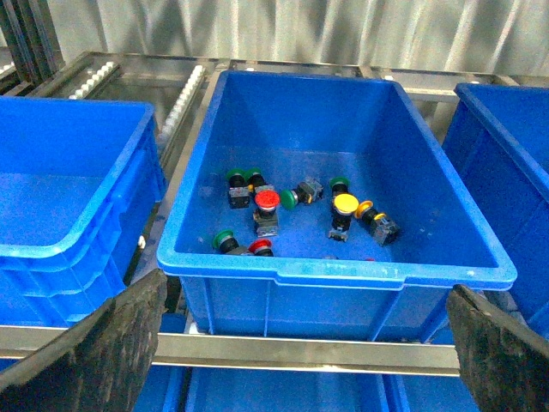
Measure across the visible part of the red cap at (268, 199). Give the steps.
Real size ≈ 4.0 cm
Edge pixels: (255, 199), (280, 199)
Apparent size = 280 − 255 = 25 px
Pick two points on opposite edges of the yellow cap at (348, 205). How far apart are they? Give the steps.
Real size ≈ 3.8 cm
Edge pixels: (338, 195), (354, 211)
Apparent size = √((354 − 338)² + (211 − 195)²) = 23 px
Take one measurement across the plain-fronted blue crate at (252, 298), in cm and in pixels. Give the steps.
Real size ≈ 35.6 cm
Edge pixels: (175, 200), (480, 213)
Apparent size = √((480 − 175)² + (213 − 200)²) = 305 px
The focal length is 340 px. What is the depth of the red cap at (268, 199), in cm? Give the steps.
Depth = focal length × real size / apparent size = 340 × 4.0 / 25 = 54.4 cm
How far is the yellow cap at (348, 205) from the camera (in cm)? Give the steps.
Depth = focal length × real size / apparent size = 340 × 3.8 / 23 = 56.2 cm
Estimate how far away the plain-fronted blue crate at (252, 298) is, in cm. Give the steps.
Depth = focal length × real size / apparent size = 340 × 35.6 / 305 = 39.7 cm
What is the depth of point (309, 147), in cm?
78.8
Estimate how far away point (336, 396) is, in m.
0.674
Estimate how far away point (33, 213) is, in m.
0.600
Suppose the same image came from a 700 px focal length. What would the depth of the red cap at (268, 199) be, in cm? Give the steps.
Depth = focal length × real size / apparent size = 700 × 4.0 / 25 = 112.0 cm
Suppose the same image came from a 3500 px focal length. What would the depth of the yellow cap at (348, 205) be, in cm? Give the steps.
Depth = focal length × real size / apparent size = 3500 × 3.8 / 23 = 578.3 cm
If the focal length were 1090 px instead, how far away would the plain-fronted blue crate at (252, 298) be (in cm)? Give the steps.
Depth = focal length × real size / apparent size = 1090 × 35.6 / 305 = 127.2 cm
